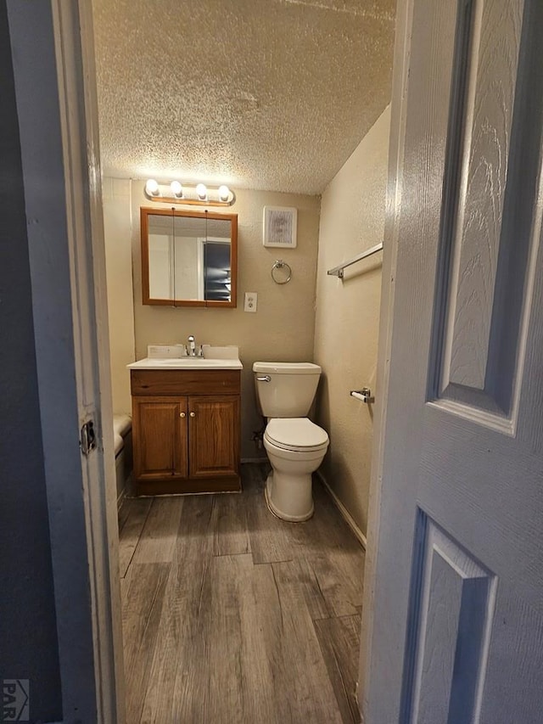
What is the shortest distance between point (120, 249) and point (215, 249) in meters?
0.67

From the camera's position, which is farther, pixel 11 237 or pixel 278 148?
pixel 278 148

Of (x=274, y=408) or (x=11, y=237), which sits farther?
(x=274, y=408)

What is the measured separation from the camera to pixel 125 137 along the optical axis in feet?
5.16

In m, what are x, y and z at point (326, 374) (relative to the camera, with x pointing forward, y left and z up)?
(2.10, -0.39, -0.09)

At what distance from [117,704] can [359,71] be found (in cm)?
209

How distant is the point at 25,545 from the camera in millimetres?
557

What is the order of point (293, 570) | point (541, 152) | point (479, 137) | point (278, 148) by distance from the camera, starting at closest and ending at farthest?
1. point (541, 152)
2. point (479, 137)
3. point (293, 570)
4. point (278, 148)

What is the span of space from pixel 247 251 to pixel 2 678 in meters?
2.21

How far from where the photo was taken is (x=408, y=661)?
1.68ft

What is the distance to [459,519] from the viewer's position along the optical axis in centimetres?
41

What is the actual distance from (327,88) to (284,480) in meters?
1.89

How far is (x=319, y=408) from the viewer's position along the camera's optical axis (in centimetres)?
223

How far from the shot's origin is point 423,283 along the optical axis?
480 mm

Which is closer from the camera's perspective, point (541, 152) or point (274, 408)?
point (541, 152)

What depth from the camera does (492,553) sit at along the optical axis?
1.17 feet

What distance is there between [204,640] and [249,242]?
7.25 ft

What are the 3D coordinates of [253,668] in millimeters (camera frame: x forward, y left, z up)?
(941, 59, -985)

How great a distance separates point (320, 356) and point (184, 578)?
61.2 inches

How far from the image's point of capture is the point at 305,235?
88.7 inches

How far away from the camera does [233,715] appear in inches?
32.6

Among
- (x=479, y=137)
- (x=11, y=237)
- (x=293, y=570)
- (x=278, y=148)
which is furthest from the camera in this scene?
(x=278, y=148)

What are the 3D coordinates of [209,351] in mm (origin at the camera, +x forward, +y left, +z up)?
(2227, 474, 77)
